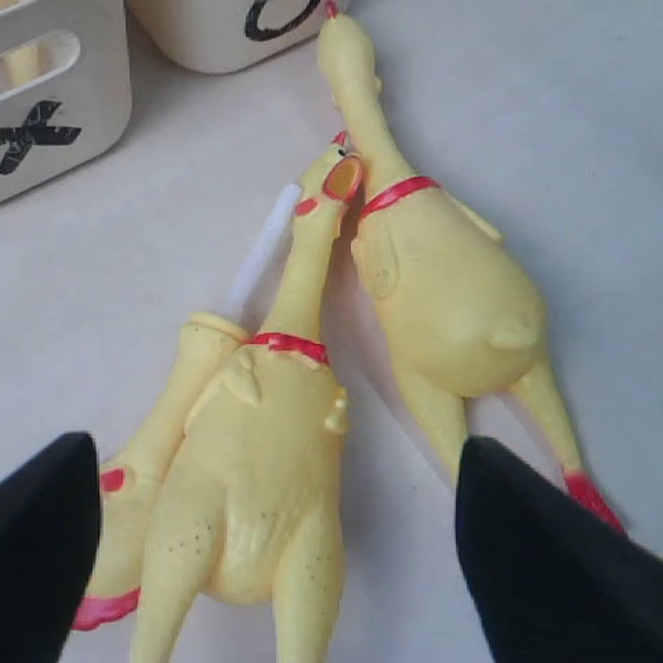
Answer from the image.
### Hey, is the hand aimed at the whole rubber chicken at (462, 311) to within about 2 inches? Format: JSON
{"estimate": false}

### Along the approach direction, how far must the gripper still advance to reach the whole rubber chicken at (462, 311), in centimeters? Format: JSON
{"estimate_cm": 22.2}

